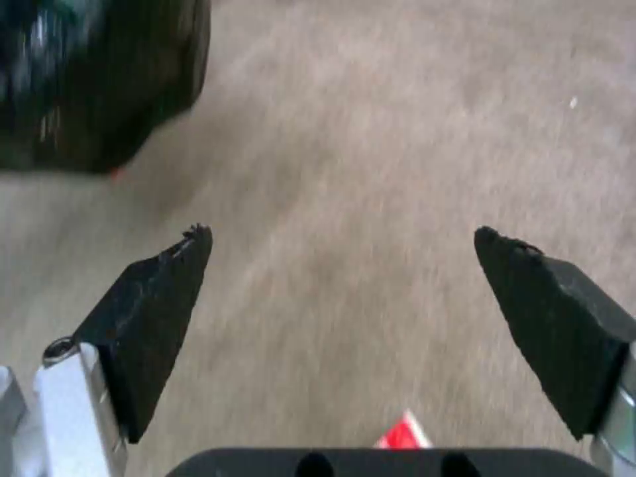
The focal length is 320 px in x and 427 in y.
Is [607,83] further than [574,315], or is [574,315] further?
[607,83]

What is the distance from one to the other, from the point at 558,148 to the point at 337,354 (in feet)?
1.274

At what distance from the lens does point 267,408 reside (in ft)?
0.993

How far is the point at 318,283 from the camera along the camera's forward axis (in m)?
0.366

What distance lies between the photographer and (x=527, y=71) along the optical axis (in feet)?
1.793

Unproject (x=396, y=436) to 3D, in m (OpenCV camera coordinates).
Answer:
(0.068, 0.130, 0.285)

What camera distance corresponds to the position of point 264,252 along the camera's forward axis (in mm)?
390

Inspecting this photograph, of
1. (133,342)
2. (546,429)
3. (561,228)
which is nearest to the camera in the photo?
(133,342)

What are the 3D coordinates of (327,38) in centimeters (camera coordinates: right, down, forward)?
(1.7, -29.8, 63.5)

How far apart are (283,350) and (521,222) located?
307 millimetres

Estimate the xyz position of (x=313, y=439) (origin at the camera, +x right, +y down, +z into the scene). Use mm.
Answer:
(-5, 133, 288)

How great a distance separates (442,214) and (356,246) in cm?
11.7

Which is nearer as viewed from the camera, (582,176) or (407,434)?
(407,434)

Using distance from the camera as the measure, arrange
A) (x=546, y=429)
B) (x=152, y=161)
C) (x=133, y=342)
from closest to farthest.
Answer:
1. (x=133, y=342)
2. (x=546, y=429)
3. (x=152, y=161)

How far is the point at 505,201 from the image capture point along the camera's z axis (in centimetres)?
41.0

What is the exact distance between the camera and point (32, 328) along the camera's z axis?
35.5 cm

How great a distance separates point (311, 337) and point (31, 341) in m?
0.303

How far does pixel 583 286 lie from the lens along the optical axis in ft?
0.277

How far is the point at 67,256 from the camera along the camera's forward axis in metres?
0.402

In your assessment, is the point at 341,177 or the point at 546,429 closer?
the point at 546,429

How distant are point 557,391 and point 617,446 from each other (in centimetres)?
1.5

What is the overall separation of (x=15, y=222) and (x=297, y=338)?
40.9 cm

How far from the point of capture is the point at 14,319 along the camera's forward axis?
1.186ft
